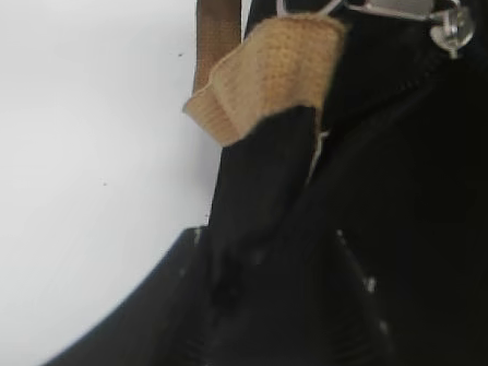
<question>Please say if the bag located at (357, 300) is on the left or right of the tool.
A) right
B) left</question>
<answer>A</answer>
